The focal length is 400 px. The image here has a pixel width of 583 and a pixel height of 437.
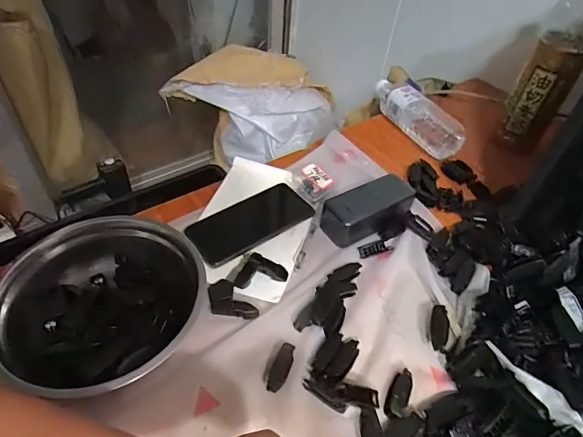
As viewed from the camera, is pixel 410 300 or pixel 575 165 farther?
pixel 575 165

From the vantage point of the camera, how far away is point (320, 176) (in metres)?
0.584

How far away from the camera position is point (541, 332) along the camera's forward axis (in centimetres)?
42.3

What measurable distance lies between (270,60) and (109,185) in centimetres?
58.2

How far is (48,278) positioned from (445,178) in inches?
22.16

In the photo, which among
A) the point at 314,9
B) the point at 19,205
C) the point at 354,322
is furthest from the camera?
the point at 19,205

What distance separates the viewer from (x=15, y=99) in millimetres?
1014

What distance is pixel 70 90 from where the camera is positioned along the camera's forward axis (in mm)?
1044

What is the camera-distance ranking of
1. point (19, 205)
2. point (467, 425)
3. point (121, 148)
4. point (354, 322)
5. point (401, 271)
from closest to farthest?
point (467, 425)
point (354, 322)
point (401, 271)
point (19, 205)
point (121, 148)

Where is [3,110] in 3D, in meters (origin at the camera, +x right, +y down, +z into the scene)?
(-0.739, -0.278, 1.029)

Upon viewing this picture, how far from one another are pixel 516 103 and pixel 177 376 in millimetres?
650

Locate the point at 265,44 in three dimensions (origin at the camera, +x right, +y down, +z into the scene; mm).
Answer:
(-80, -535, 1231)

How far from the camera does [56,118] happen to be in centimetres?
107.4

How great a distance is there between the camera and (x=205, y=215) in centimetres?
55.1

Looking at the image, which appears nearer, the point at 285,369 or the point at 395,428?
the point at 395,428

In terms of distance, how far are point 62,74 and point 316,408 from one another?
1026 millimetres

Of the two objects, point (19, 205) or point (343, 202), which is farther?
point (19, 205)

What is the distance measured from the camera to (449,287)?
19.96 inches

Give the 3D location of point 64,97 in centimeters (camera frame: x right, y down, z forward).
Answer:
(-59.5, -31.8, 104.9)

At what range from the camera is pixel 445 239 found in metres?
0.546

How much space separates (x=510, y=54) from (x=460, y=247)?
19.91 inches

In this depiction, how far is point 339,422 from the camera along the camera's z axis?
38.9 cm

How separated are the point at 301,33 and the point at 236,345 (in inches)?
43.46
